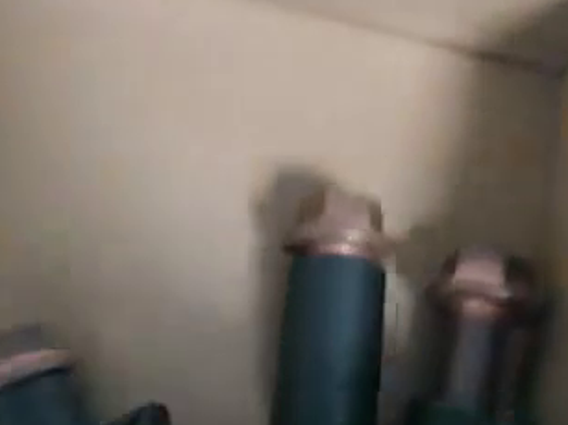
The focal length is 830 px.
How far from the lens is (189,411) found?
0.144 meters

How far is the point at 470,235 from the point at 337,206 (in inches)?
1.14

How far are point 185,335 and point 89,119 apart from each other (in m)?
0.047

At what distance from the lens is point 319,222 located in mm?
142

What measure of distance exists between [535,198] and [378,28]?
0.046 m

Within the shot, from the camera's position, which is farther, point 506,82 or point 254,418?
point 506,82

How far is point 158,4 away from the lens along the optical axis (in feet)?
0.563

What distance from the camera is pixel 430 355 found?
149mm

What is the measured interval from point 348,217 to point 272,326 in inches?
0.98

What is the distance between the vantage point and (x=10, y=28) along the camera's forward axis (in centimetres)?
16.8

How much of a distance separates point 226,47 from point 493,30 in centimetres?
5.2

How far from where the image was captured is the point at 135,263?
0.153 m

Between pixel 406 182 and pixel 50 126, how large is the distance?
2.72 inches

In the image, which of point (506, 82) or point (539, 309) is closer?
point (539, 309)

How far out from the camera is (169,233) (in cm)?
15.5

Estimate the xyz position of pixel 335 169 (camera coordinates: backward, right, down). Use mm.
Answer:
(-161, 10, -8)

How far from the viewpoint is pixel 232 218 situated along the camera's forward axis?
0.157m

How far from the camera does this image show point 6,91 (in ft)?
0.534

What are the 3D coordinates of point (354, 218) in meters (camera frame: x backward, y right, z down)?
(-0.142, 0.012, 0.001)

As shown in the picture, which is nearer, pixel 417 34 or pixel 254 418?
pixel 254 418

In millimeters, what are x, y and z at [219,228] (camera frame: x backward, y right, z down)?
(-156, -12, 3)
